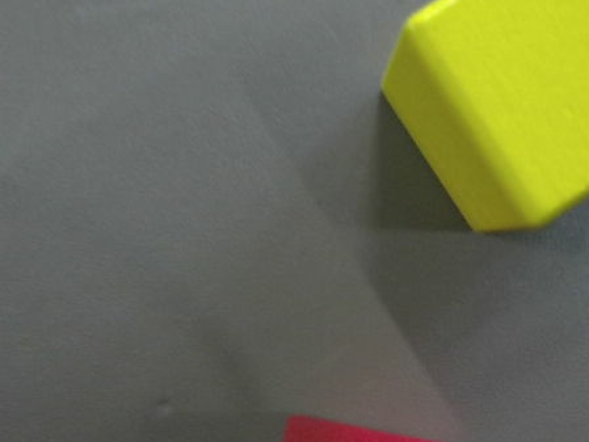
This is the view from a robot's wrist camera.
What's the distance from my viewpoint to pixel column 513, row 181 in cm? No need to be exact. Say it as you would aloud. Answer: twelve centimetres
I need to know which of pixel column 437, row 144 and pixel column 257, row 179 is farther from the camera. Answer: pixel column 257, row 179
Estimate the distance from the camera to pixel column 322, row 1. Answer in cm. No need to be exact. Say it as you would aloud. Answer: seventeen centimetres
Q: distance between pixel column 353, row 108 and pixel column 4, row 211 in cm? No need to be exact. Say it as you would aloud. Answer: ten centimetres
how far away is pixel column 353, row 108 from the camera in this shot
Answer in cm. No need to be exact. Say it as you would aloud. Answer: seventeen centimetres
Depth reading at pixel column 375, row 354 in cm? No need to be exact. Say it as you would aloud. Answer: seventeen centimetres
how far between pixel column 513, row 181 and pixel column 375, row 354
Answer in cm. No need to be exact. Say it as you would aloud. Answer: seven centimetres
Say the depth of pixel column 4, row 211. Answer in cm. No need to be exact. Say it as you would aloud. Answer: seventeen centimetres
